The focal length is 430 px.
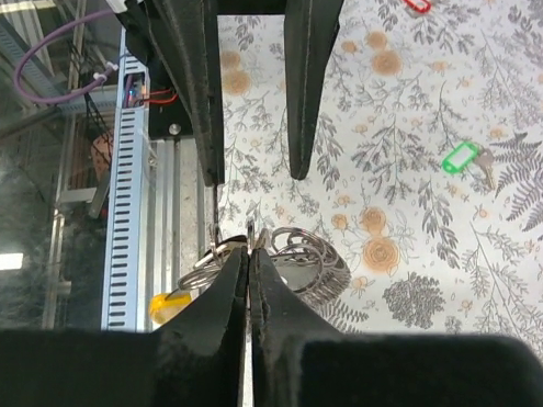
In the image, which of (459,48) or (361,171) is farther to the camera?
(459,48)

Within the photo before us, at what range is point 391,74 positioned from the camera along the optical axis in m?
0.568

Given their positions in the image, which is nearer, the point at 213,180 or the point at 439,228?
the point at 213,180

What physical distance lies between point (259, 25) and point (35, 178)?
368 millimetres

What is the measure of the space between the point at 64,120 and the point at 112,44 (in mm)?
136

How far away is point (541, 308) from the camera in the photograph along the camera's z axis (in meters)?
0.456

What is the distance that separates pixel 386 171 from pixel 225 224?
0.202m

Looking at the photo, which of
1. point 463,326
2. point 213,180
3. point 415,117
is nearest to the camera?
point 213,180

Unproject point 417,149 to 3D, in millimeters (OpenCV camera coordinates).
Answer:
(176, -65, 528)

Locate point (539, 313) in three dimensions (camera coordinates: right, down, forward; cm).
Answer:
(27.8, 11.4, 45.4)

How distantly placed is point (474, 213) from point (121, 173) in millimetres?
424

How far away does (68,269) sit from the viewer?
49.3cm

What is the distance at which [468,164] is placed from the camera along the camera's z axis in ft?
1.699

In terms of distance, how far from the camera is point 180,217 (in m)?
0.510

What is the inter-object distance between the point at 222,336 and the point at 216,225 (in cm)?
43.2

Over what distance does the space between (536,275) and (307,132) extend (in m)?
0.437

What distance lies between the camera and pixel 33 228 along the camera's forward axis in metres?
0.513

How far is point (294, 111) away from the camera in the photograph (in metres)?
0.141

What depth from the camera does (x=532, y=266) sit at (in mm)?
472

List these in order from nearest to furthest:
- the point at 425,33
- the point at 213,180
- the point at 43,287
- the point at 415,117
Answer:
the point at 213,180 → the point at 43,287 → the point at 415,117 → the point at 425,33

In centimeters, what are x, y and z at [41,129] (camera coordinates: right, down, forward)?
(-31.2, -9.9, 56.4)

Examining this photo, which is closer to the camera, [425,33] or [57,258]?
[57,258]

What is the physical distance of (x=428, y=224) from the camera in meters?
0.494
